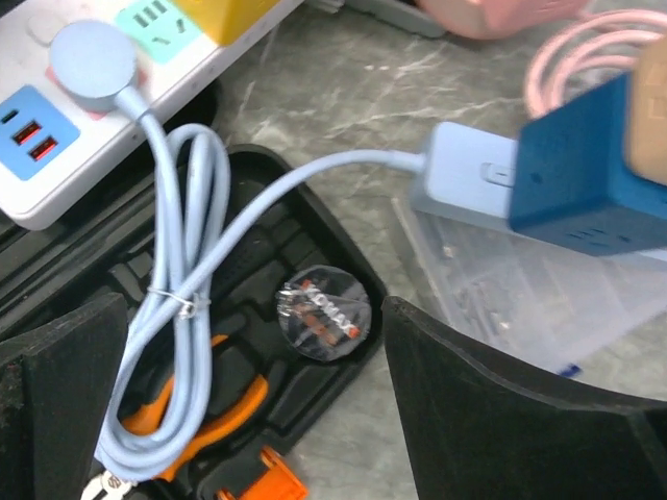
Operator: If this photo were flipped vertically, would the socket at pixel column 26, row 132 appear on the right or left side of the gripper?
Options: left | right
Robot: left
Operator: Sideways bump of the socket at pixel column 26, row 132 with the gripper: trailing edge is right or left, camera view?
Options: right | left
Robot: right
